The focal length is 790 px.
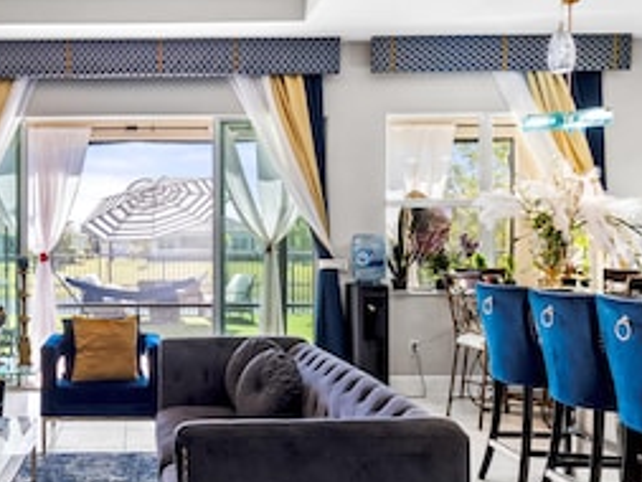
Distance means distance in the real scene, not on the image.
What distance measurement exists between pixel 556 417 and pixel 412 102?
3273 mm

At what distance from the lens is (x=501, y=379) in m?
4.09

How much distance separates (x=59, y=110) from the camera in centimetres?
584

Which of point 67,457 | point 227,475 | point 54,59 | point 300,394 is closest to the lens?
point 227,475

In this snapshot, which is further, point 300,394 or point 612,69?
point 612,69

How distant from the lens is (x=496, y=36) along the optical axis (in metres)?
6.45

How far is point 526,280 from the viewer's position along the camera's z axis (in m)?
6.73

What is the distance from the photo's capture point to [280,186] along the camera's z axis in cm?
639

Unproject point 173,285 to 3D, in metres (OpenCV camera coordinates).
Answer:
(-1.25, 0.38, 6.61)

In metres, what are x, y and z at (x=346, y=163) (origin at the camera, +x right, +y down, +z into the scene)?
(0.16, -0.60, 6.34)

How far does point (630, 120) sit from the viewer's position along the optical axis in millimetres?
6811

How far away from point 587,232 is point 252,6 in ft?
8.49

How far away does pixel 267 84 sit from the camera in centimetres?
612

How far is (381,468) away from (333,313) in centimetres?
419

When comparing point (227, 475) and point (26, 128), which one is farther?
point (26, 128)

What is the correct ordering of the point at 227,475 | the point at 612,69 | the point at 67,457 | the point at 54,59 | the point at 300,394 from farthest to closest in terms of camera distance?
the point at 612,69, the point at 54,59, the point at 67,457, the point at 300,394, the point at 227,475

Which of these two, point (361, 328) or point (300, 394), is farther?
point (361, 328)

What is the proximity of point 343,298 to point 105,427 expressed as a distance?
7.05 feet

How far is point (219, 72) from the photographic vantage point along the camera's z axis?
19.5 feet

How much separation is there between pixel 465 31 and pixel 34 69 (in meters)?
3.23

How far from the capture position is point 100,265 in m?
6.53

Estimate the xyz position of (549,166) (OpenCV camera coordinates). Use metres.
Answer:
(1.66, -0.57, 6.63)

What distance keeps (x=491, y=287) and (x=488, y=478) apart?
1006mm
